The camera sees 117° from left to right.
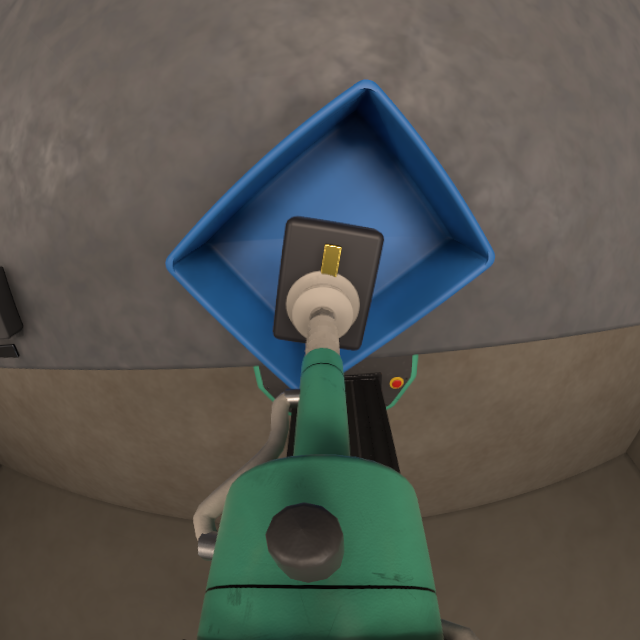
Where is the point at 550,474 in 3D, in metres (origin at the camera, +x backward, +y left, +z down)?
(-1.764, -1.800, 1.207)

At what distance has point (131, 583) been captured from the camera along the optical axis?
4.544 ft

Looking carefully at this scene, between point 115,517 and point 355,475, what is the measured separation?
3.035 meters

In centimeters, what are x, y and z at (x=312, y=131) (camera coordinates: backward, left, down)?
(-20.1, 0.6, -13.9)

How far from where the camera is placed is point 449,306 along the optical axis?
0.346 m

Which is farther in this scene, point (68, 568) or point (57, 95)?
point (68, 568)

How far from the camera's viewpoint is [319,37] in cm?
21.9

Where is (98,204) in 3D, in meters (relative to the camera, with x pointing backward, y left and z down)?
(-0.291, 0.265, -0.138)

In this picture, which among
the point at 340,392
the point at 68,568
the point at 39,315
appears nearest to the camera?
the point at 340,392

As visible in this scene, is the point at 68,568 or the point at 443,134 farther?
the point at 68,568

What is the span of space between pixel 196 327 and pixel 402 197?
27.7 centimetres

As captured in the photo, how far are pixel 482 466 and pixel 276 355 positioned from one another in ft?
6.320

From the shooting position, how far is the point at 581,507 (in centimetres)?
154.0

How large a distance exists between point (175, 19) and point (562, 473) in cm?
308.0

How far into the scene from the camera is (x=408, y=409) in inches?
54.88

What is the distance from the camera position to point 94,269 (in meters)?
0.327

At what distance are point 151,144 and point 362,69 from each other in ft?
0.759

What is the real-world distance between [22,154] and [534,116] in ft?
2.148

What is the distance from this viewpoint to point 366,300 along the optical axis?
0.191 m

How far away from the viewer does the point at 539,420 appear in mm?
1469

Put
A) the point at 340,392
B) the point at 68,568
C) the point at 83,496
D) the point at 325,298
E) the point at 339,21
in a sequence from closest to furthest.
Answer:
the point at 340,392 < the point at 325,298 < the point at 339,21 < the point at 68,568 < the point at 83,496

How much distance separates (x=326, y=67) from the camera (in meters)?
0.235
